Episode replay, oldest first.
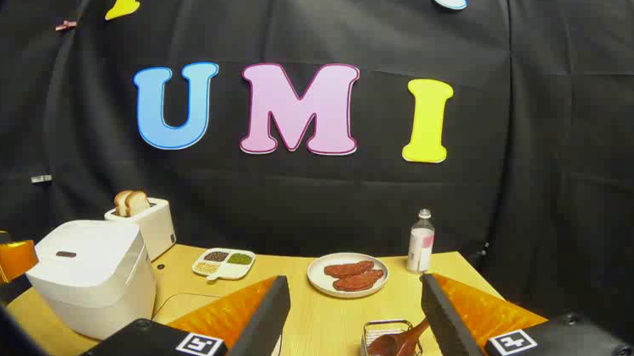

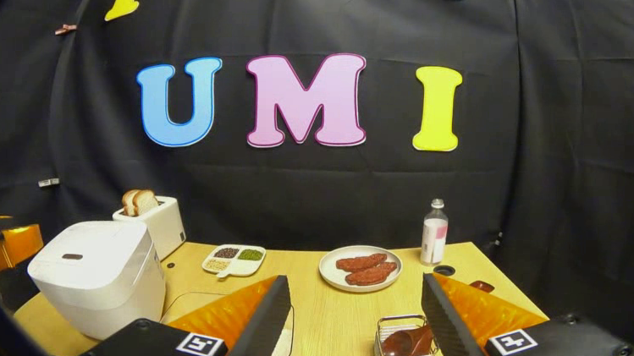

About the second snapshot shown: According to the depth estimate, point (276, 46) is 73.8cm from the camera.
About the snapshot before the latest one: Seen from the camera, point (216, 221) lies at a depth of 86.1cm.
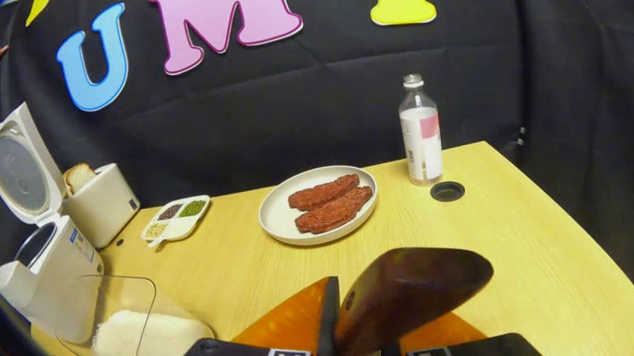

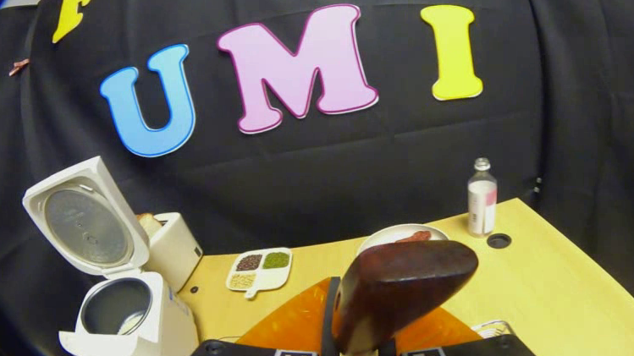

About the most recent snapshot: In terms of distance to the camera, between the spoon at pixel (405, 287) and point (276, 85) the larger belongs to point (276, 85).
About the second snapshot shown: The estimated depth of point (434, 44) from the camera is 72.7cm.
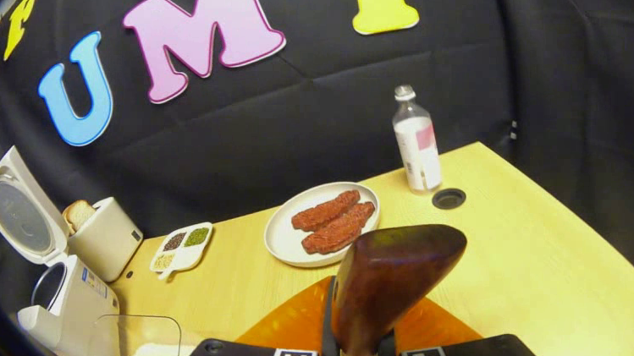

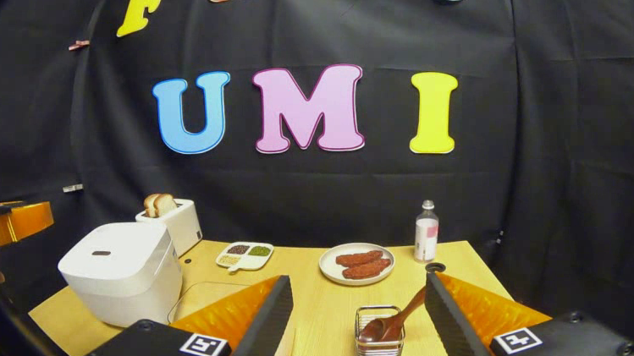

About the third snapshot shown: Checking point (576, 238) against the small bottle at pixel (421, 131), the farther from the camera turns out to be the small bottle at pixel (421, 131).
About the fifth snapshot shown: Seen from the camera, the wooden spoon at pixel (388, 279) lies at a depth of 5.9cm.
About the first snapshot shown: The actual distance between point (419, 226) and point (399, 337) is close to 37.6cm.
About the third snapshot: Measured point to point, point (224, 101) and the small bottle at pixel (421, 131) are 45.9cm apart.
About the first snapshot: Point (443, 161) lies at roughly 83.6cm from the camera.
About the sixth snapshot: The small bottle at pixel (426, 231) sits 65.0cm from the camera.
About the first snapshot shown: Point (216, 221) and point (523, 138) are 112.7cm apart.
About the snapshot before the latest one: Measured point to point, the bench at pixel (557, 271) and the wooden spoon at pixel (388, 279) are 29.2cm apart.
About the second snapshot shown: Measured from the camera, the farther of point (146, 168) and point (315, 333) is point (146, 168).
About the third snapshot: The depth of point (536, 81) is 49.6cm.
